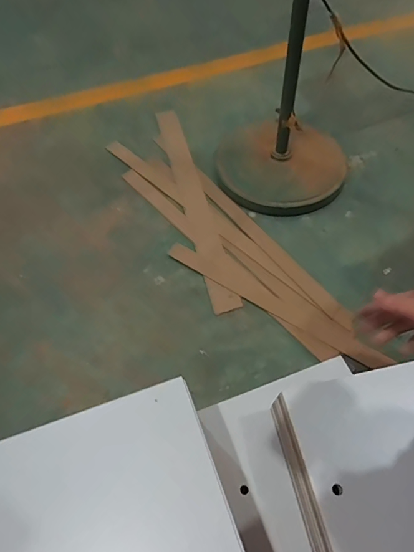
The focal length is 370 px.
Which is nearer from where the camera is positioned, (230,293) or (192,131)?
(230,293)

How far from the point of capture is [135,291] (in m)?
0.946

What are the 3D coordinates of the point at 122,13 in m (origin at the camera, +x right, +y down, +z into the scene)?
(-0.428, -1.331, 1.890)

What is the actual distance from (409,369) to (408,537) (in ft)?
0.535

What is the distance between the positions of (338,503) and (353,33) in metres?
2.154

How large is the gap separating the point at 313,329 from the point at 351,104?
945mm

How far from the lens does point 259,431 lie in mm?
476

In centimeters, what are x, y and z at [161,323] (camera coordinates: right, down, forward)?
(-10.9, 11.4, 90.2)

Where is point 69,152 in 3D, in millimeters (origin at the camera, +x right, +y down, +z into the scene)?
(-463, -417, 1258)

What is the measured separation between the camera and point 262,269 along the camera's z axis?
39.02 inches

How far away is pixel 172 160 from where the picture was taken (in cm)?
121.7

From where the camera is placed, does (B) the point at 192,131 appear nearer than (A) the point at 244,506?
No

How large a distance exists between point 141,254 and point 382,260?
64.5 centimetres

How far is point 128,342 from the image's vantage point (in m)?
0.873

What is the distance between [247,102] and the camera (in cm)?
135.1

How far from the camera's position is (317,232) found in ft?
3.438

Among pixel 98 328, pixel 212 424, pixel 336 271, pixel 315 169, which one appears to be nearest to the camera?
pixel 212 424

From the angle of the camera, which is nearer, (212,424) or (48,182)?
(212,424)

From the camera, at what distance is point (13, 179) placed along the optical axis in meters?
1.253

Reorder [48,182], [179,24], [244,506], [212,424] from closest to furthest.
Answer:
1. [244,506]
2. [212,424]
3. [48,182]
4. [179,24]

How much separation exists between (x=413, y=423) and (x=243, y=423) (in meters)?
0.194

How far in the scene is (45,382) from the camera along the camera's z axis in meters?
0.854

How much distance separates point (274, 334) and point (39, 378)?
0.556 m
